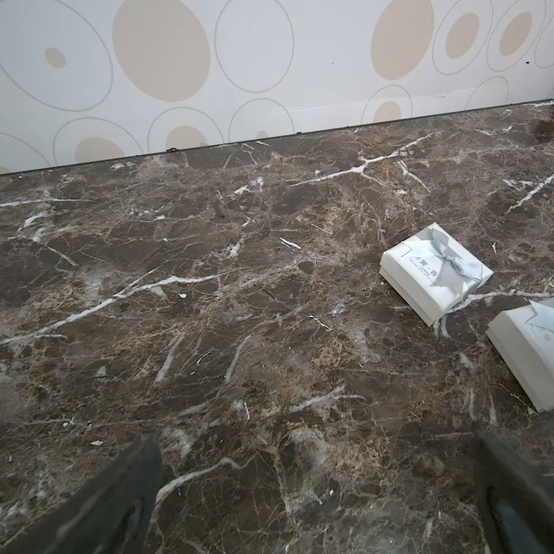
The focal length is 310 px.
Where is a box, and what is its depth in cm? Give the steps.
Location: (431, 270)
Edges: (406, 240), (461, 300)
Apparent size = √((461 - 406)² + (300 - 240)²) = 81 px
Actual size ≈ 7.1 cm
Distance = focal length × actual size / apparent size = 310 × 7.1 / 81 = 27.2 cm
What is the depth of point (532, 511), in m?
0.070
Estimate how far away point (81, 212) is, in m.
0.340
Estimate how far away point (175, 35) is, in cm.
36.4
